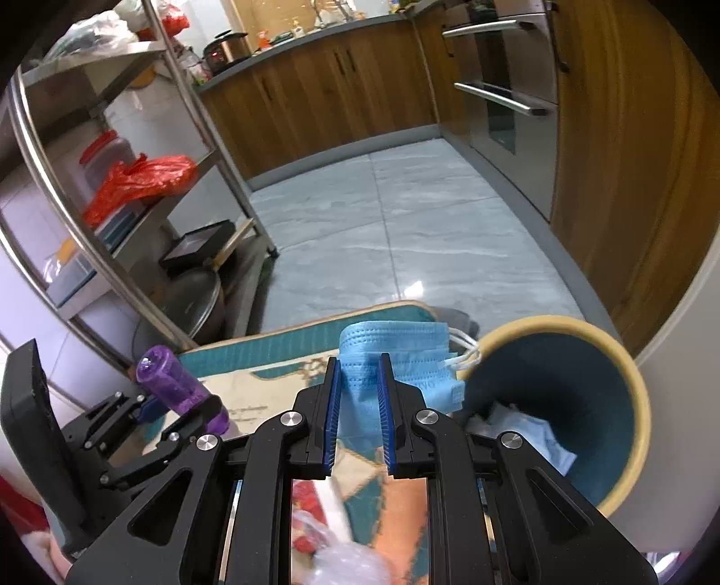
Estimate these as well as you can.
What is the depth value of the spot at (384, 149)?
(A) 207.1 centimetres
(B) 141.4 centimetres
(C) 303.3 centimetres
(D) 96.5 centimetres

(B)

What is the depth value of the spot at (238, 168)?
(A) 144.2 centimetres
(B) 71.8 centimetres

(A)

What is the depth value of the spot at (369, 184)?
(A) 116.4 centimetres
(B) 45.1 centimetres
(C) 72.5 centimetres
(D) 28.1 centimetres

(A)

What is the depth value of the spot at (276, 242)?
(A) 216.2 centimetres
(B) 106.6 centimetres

(B)

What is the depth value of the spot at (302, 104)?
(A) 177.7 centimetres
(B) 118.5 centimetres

(B)

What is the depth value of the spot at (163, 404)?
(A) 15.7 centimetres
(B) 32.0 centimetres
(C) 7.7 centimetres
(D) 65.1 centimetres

(A)

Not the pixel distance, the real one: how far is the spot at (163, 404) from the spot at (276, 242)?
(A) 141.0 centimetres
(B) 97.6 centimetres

(B)

